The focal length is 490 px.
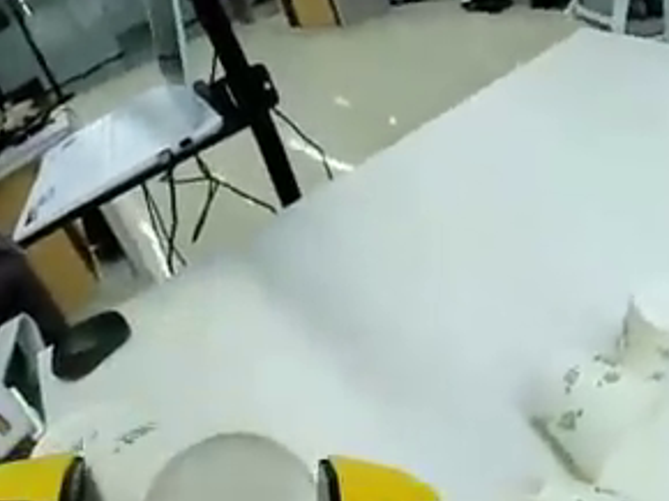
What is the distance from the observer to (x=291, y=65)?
375.9 cm

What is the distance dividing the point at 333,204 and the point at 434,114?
197.0 centimetres

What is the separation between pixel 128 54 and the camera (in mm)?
4802

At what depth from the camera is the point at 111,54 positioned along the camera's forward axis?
16.015 feet

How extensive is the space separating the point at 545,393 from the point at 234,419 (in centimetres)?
24.4

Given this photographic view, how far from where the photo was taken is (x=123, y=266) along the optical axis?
189.9cm

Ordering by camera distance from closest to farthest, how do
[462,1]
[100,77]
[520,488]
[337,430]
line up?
[520,488] < [337,430] < [462,1] < [100,77]

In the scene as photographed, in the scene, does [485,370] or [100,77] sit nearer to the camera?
[485,370]

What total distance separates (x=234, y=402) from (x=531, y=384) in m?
0.245

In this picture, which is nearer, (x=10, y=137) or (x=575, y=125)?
(x=575, y=125)

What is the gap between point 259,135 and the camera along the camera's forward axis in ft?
2.196

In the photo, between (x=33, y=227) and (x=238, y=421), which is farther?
(x=33, y=227)

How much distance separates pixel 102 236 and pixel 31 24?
13.464ft

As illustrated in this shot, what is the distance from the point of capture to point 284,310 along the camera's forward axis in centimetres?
47.7

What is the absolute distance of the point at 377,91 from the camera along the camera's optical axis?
283.7 centimetres

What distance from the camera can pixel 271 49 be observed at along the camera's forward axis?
14.569ft

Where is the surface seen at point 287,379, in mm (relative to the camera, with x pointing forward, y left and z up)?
(404, 37, -110)

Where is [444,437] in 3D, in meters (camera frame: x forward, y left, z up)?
(0.328, -0.085, -0.132)

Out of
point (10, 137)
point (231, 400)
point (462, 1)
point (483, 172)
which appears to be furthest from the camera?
point (462, 1)

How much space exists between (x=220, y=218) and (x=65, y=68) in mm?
4042

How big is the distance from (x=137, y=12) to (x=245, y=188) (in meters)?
3.990

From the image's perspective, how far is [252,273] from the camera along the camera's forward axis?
0.535m

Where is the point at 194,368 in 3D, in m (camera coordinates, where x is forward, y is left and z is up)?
(0.436, 0.128, -0.113)
